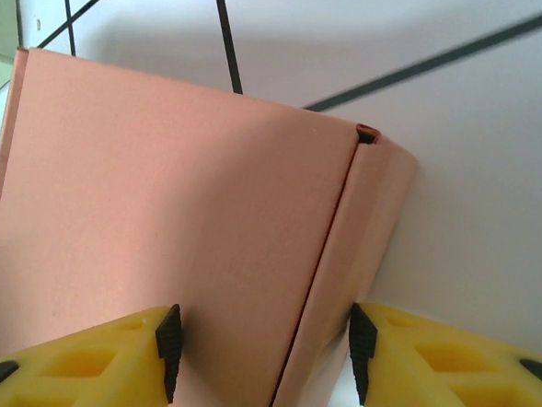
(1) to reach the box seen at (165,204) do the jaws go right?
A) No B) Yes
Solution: A)
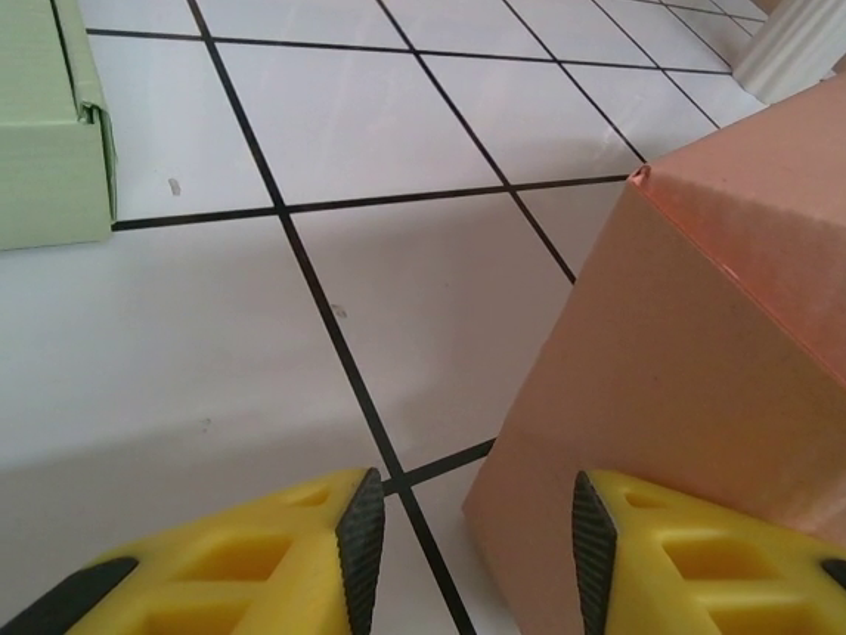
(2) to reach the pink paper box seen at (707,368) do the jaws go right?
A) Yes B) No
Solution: A)
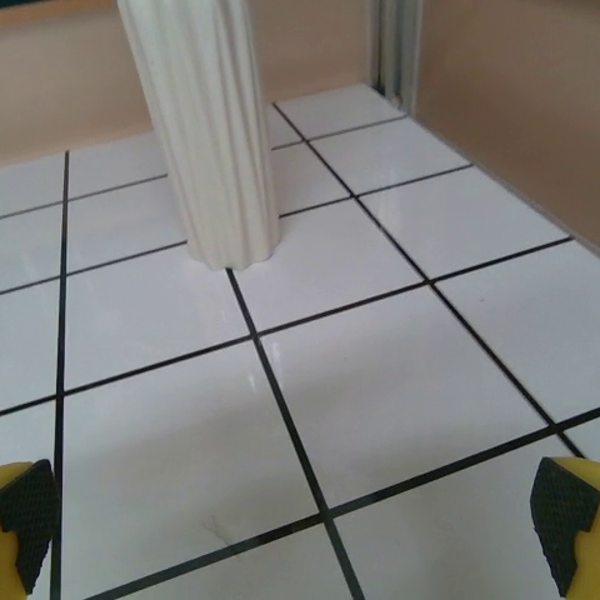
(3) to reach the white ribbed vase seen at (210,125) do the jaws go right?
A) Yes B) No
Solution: B)
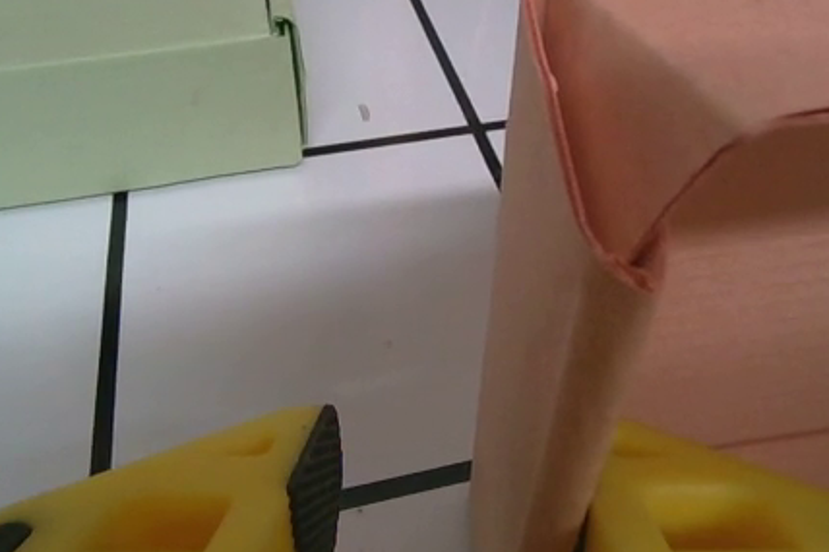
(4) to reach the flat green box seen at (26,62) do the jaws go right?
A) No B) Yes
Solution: A)
